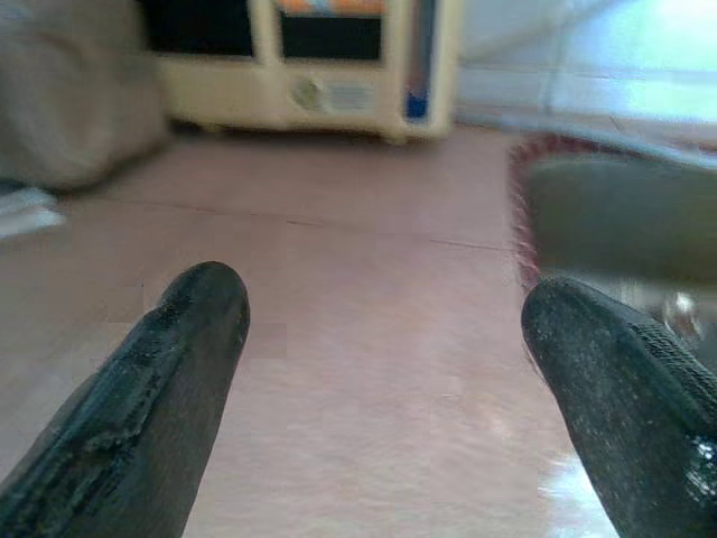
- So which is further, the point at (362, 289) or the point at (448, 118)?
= point at (448, 118)
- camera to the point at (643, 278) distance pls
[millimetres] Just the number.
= 434
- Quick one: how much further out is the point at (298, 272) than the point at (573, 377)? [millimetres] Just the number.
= 151
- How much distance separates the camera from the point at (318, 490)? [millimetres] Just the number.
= 144
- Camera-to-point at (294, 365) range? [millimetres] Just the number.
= 185
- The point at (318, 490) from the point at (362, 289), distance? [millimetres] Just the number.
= 102
